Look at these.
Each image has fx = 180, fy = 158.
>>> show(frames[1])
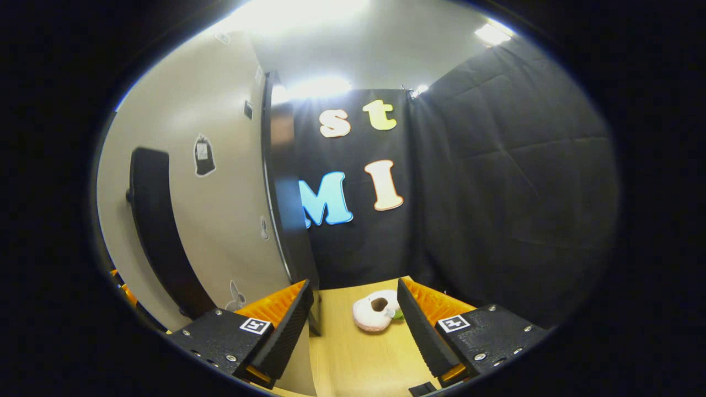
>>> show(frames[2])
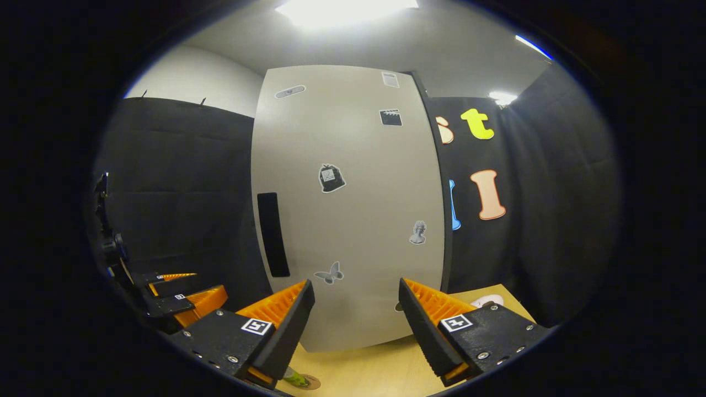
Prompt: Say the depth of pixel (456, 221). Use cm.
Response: ~79.2 cm

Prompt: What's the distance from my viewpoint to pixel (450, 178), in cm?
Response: ~86.0 cm

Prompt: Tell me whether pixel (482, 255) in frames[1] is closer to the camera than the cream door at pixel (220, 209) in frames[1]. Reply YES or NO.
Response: NO

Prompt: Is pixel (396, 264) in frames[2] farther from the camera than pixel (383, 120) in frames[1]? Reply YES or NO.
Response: NO

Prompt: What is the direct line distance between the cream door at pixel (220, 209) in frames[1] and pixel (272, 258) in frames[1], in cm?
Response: ~17.8 cm

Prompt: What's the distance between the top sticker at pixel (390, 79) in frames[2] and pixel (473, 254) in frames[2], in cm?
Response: ~93.2 cm

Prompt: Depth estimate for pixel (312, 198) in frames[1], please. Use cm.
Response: ~84.6 cm

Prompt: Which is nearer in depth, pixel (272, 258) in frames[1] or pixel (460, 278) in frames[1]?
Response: pixel (272, 258) in frames[1]

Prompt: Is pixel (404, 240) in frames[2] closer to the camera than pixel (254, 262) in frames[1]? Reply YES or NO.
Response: NO

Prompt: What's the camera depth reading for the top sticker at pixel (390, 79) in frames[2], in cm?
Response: ~33.4 cm

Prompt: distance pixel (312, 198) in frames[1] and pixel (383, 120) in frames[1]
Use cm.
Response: ~74.0 cm

